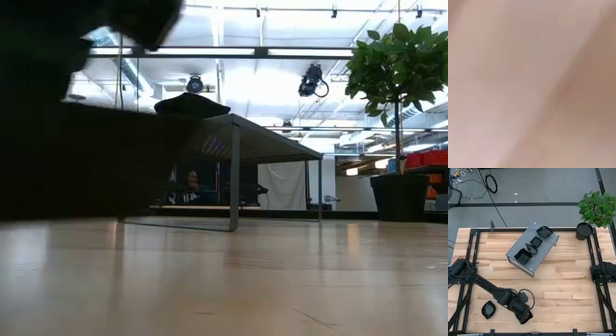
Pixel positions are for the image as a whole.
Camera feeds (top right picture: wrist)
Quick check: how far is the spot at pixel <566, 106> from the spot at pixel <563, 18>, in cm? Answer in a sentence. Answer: The spot at pixel <566, 106> and the spot at pixel <563, 18> are 3.7 centimeters apart.
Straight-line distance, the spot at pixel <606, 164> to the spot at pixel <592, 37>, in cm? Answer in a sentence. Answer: The spot at pixel <606, 164> and the spot at pixel <592, 37> are 5.9 centimeters apart.
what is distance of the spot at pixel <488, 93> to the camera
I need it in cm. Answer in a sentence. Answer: From where the picture was taken, the spot at pixel <488, 93> is about 15.7 centimeters away.
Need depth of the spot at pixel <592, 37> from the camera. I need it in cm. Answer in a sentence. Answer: In camera coordinates, the spot at pixel <592, 37> has a depth of 15.4 centimeters.
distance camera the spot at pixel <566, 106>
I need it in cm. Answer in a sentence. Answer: From the lens, the spot at pixel <566, 106> is about 16.0 centimeters away.
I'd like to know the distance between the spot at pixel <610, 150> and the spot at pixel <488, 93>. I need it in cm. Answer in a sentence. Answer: distance from the spot at pixel <610, 150> to the spot at pixel <488, 93> is roughly 6.0 centimeters
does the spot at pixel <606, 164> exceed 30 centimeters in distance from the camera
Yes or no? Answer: No
